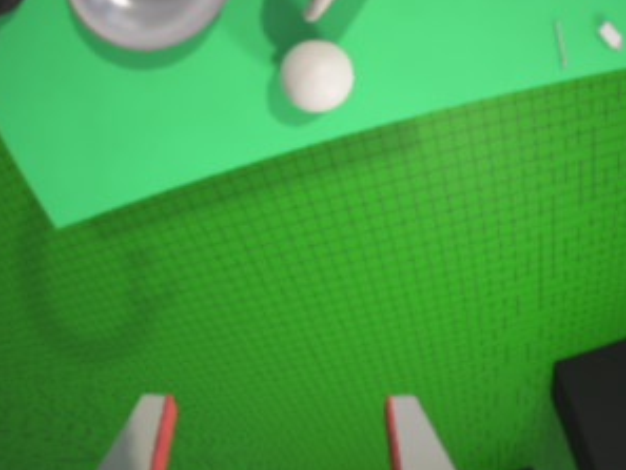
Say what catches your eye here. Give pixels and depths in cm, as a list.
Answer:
- plug [610, 34]: 33.3 cm
- ball [315, 76]: 32.2 cm

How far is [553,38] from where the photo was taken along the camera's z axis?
34.8 cm

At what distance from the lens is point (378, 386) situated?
183.6 cm

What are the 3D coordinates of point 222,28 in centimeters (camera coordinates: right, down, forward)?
(-7.4, -16.9, 35.2)

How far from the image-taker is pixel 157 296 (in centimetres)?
156.1

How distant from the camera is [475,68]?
14.49 inches

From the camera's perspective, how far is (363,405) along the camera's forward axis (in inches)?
75.34

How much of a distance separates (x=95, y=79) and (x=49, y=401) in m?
2.214

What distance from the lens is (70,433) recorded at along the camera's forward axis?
216.9 cm

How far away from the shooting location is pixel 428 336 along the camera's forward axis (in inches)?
65.47

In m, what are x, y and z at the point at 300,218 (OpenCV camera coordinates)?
(-0.037, -0.050, 1.375)

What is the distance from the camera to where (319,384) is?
5.992 feet
